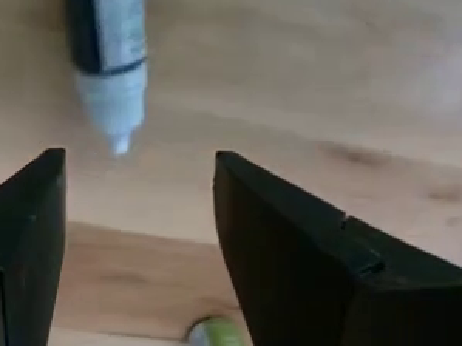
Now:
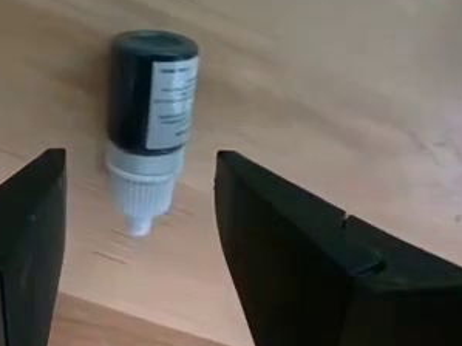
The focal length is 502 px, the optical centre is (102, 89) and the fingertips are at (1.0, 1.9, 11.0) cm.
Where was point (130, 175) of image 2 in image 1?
[98, 97]
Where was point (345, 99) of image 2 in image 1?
out of view
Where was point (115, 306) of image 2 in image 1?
[109, 225]
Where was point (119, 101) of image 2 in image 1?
[76, 30]
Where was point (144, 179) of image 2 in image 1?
[112, 99]
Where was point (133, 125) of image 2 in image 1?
[93, 51]
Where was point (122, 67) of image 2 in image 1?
out of view
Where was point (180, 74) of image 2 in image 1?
out of view
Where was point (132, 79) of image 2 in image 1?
[80, 5]
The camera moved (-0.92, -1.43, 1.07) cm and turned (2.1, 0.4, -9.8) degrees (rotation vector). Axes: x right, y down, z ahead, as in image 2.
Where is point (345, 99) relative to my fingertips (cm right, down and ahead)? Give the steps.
In image 1: out of view, so can't triangulate
Depth ~ 12.6 cm
Right of the camera = (x - centre x) * depth / focal length = (345 - 102) * 12.6 / 502 = 6.1 cm
Down from the camera = (y - centre y) * depth / focal length = (99 - 89) * 12.6 / 502 = 0.3 cm
From the fingertips = (right, down, depth) - fingertips = (6.1, 0.3, 12.6) - (1.0, 1.9, 11.0) = (5.1, -1.6, 1.6) cm
If I closed now, would that point be between the fingertips? no
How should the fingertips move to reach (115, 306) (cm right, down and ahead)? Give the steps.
In image 1: (109, 225)
Lens distortion: small
Without the rotation = (109, 225) rotated by (-2.1, -0.4, 9.8) degrees = (80, 244)
Disparity in y = 244 - 306 = -62 px
Pixels from centre = 244 - 89 = 155 px
Depth = (focal length * move down - pixels from centre * move ahead) / disparity = (502 * (-1.43) - 155 * 1.07) / (-62) = (-717.86 - 165.85) / (-62) = -883.71 / (-62) = 14.3 cm
Right of the camera = (x - centre x) * depth / focal length = (115 - 102) * 14.3 / 502 = 0.4 cm
Down from the camera = (y - centre y) * depth / focal length = (306 - 89) * 14.3 / 502 = 6.2 cm
From the fingertips = (right, down, depth) - fingertips = (0.4, 6.2, 14.3) - (1.0, 1.9, 11.0) = (-0.6, 4.3, 3.3) cm
If I closed now, would that point be between the fingertips? no
